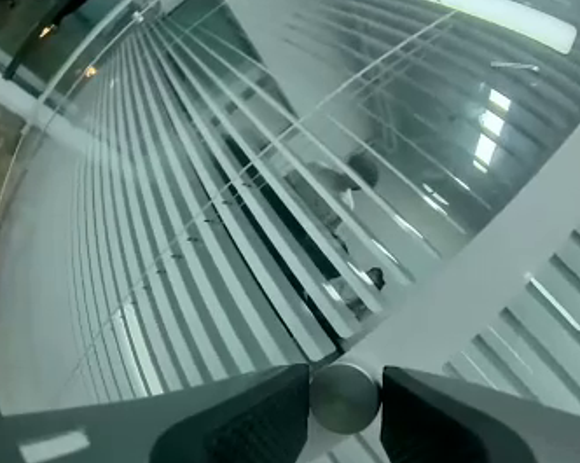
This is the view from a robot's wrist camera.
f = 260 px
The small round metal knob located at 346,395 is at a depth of 0.108 meters.
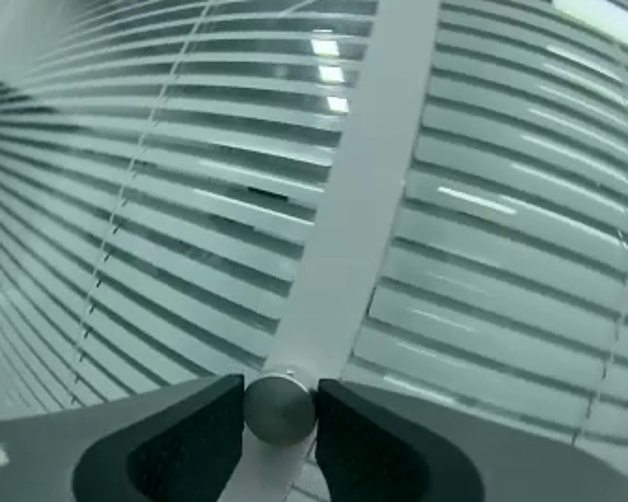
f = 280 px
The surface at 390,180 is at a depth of 0.124 meters.
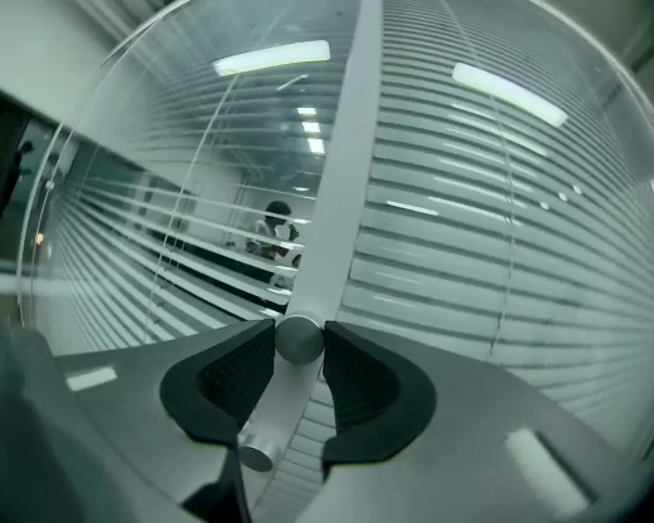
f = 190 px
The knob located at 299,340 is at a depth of 0.122 meters.
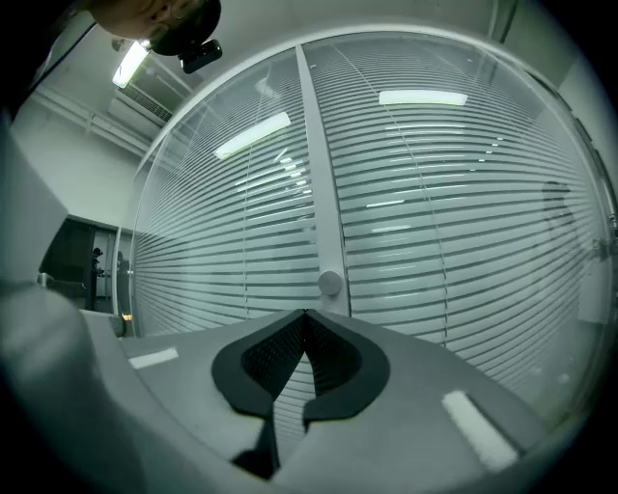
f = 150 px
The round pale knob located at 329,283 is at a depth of 0.176 meters.
